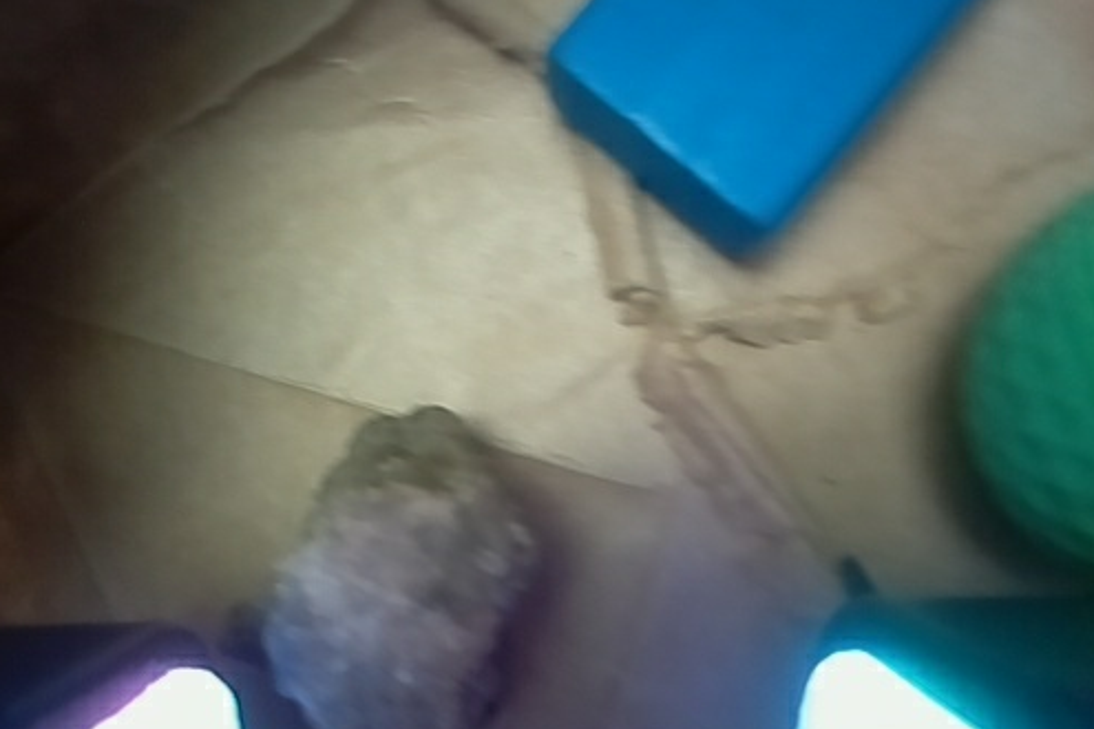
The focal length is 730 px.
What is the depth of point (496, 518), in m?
0.070
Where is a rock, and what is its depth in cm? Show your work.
Position in the image: (403, 582)
Endpoints: (297, 548), (503, 624)
Size in pixels = sqrt((503 - 297)^2 + (624 - 548)^2) = 220 px
True size ≈ 2.1 cm
Distance from the camera = focal length * true size / size in pixels = 730 * 2.1 / 220 = 7.0 cm
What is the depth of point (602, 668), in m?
0.089
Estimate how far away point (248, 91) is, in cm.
9.4
